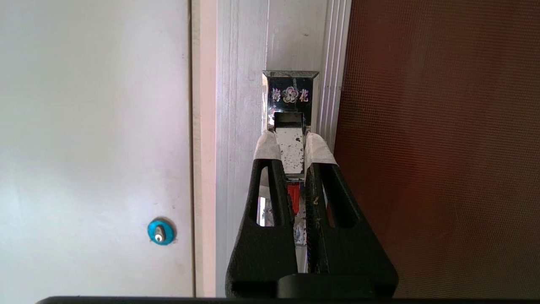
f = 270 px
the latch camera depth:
0.140 meters.
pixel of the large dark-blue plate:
Not in frame.
